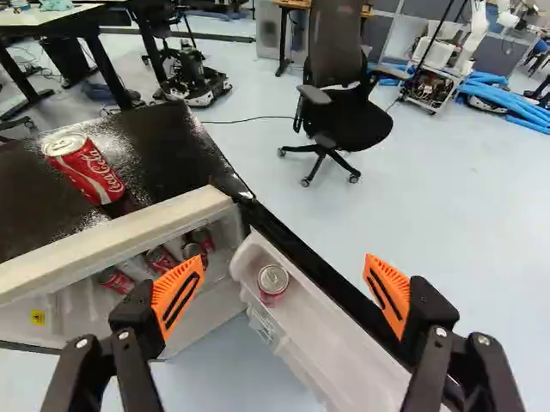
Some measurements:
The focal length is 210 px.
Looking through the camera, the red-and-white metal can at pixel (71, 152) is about 10 inches away.
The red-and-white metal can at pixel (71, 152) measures 2 inches across.
